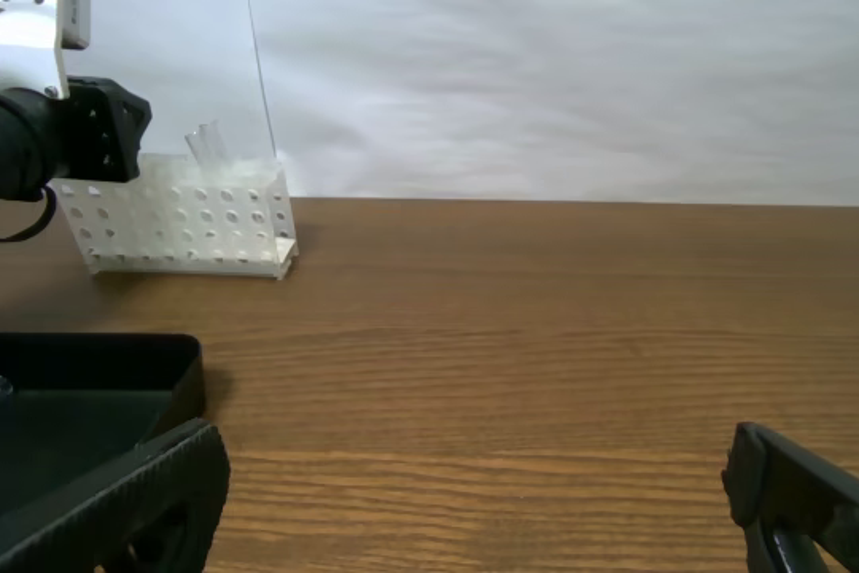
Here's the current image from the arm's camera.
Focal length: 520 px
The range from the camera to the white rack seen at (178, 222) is 17.5 inches.
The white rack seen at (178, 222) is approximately 4.0 inches in width.
